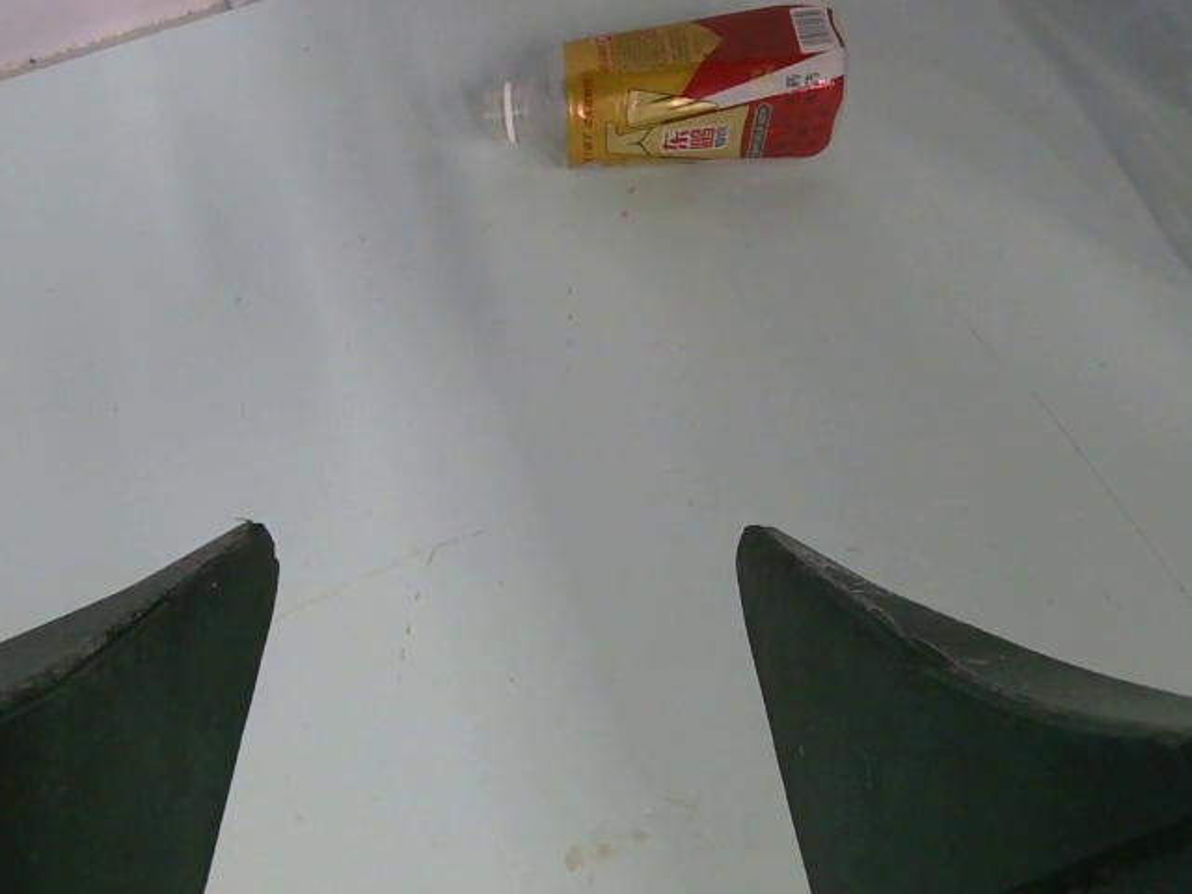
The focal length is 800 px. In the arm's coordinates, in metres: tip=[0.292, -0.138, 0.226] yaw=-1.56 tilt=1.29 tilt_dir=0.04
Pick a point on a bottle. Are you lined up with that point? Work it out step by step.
Bottle: at (723, 84)
Where the gripper would land, going straight down: (541, 685)
Offset right in the picture: about 0.095 m
Offset up in the picture: about 0.275 m
Picture right, in the arm's axes = (cos(yaw), sin(yaw)) = (cos(-1.56), sin(-1.56)) = (0.011, -1.000)
Picture up, in the arm's axes = (-sin(yaw), cos(yaw)) = (1.000, 0.011)
Move = offset right * picture right + offset up * picture up = 0.095 * (0.011, -1.000) + 0.275 * (1.000, 0.011) = (0.276, -0.092) m
Target = tip + move = (0.292, -0.138) + (0.276, -0.092) = (0.568, -0.230) m
Distance to move = sqrt(0.276^2 + (-0.092)^2) = 0.291 m
Lined up (within 0.02 m)? 0.291 >= 0.02, so no
